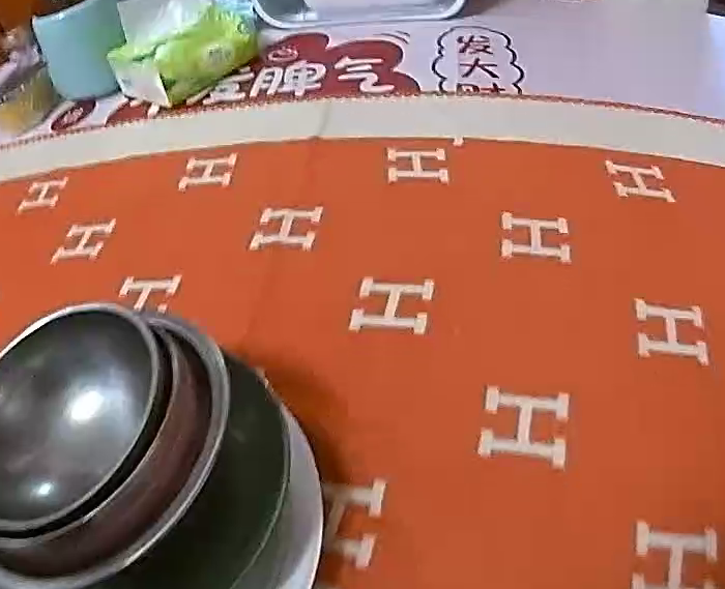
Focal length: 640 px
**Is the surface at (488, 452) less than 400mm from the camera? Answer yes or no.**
yes

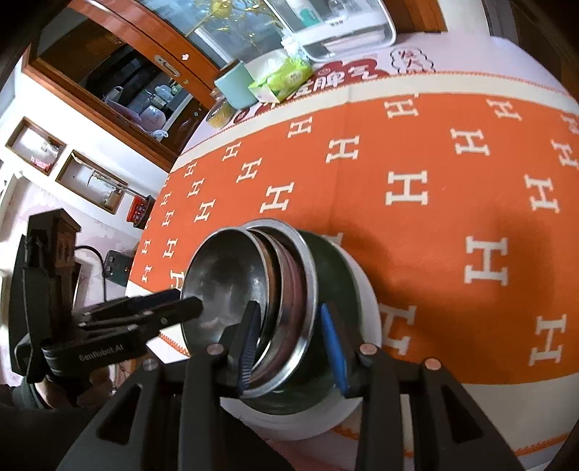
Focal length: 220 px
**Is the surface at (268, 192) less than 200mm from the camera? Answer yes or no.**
no

